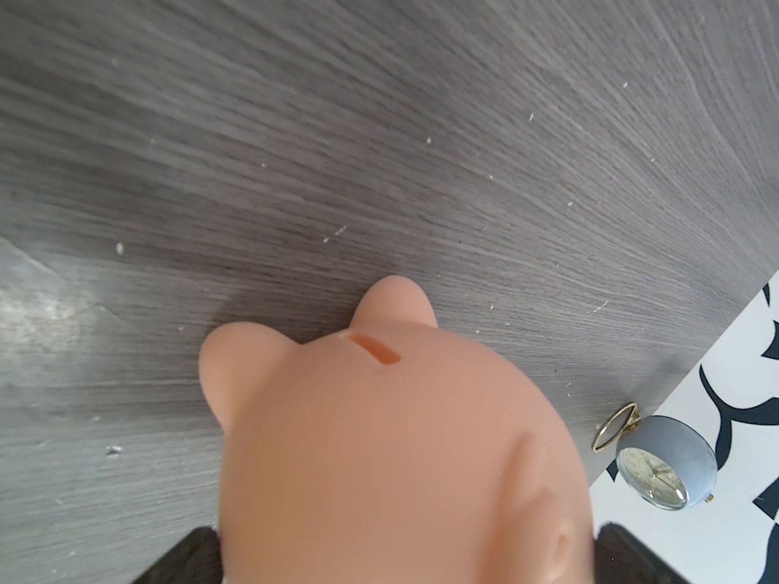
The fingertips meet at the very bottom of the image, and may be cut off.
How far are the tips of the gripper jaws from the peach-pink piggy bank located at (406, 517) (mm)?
About 25mm
